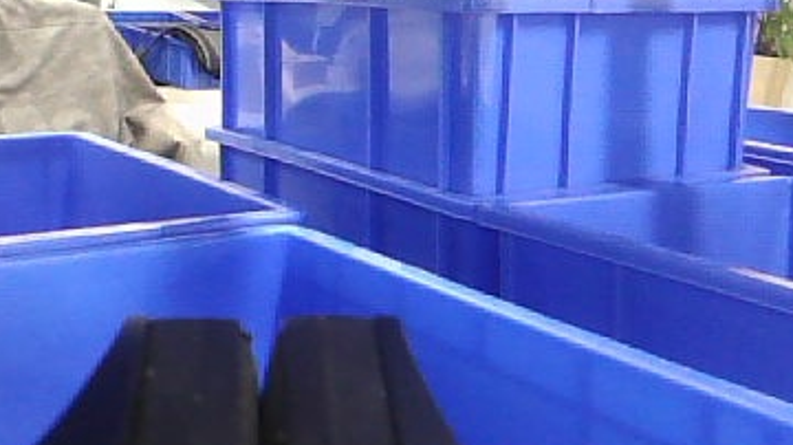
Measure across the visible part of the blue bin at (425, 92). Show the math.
Actual size ≈ 49.5 cm
Edges: (224, 90), (744, 97)
Size in pixels = √((744 - 224)² + (97 - 90)²) = 520 px
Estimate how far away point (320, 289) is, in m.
0.670
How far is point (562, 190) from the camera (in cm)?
85.6
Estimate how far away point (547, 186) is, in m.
0.856
